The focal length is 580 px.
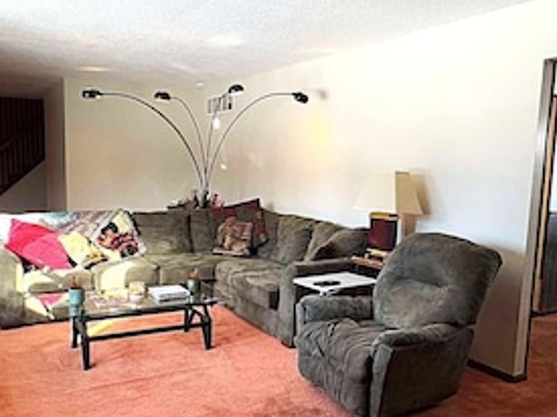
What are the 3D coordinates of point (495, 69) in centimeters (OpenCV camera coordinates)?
(134, -85, 369)

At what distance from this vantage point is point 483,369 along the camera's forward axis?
3.80 m

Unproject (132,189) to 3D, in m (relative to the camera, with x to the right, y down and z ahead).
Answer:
(-1.90, -0.24, 7.37)

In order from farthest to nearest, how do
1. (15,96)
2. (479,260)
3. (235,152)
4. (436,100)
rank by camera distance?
(15,96)
(235,152)
(436,100)
(479,260)

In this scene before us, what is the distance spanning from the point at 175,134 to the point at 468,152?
176 inches

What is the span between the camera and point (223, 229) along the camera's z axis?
18.7 ft

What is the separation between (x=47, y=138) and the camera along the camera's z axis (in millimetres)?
8548

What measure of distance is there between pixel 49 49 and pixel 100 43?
2.02 ft

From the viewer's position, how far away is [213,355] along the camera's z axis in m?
3.87

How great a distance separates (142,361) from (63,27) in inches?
95.7

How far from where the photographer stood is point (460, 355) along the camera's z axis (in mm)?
3164

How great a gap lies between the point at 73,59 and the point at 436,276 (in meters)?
4.02

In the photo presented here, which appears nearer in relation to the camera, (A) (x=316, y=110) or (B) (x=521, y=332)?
(B) (x=521, y=332)

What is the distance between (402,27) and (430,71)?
37cm

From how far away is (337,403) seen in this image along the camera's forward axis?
3137 mm

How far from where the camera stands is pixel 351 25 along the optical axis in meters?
4.07

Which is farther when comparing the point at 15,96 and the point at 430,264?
the point at 15,96

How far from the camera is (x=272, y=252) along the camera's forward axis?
550cm

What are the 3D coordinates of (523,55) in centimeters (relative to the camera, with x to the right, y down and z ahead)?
(143, -89, 351)

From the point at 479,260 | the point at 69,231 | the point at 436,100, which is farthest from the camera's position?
the point at 69,231

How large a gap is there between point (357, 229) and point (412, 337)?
1927 millimetres

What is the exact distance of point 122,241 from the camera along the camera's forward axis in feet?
16.9

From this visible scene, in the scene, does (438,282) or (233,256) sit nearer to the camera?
(438,282)
